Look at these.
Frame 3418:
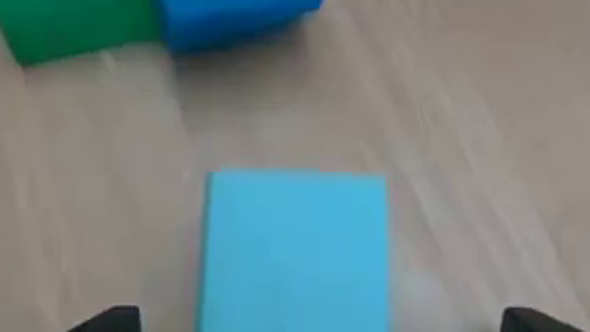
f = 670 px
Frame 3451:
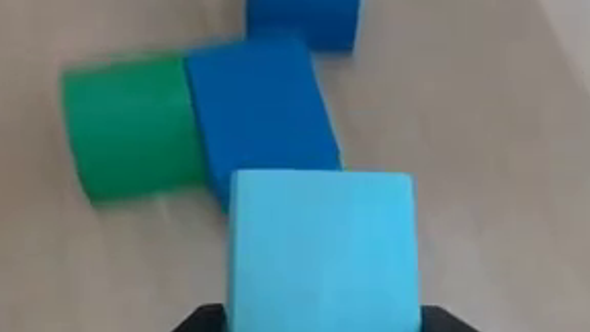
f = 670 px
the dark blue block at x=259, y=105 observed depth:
155 millimetres.
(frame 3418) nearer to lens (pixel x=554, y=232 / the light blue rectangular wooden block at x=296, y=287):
The light blue rectangular wooden block at x=296, y=287.
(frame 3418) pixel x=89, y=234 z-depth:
120 millimetres.
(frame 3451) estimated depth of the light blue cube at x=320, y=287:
99 millimetres.
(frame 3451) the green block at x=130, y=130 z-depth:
153 millimetres.
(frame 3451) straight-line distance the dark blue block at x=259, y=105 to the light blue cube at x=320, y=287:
66 millimetres.
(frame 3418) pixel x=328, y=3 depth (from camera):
146 millimetres.
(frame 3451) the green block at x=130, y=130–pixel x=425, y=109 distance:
79 millimetres.
